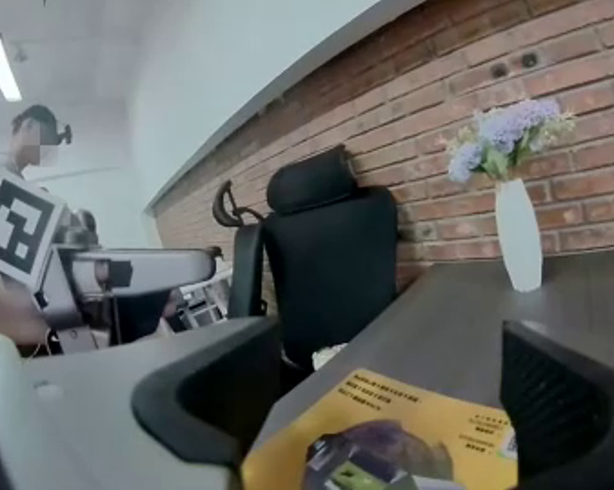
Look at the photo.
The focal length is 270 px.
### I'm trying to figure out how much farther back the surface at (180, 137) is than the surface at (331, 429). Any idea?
Roughly 133.8 centimetres.

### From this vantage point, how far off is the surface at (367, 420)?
Roughly 31.5 centimetres.

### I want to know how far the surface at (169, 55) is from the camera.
Roughly 157.7 centimetres.

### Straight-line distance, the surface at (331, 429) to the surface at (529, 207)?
Roughly 44.9 centimetres.

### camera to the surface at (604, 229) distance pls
Roughly 35.4 centimetres.

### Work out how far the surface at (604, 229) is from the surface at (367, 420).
Roughly 57.6 centimetres.

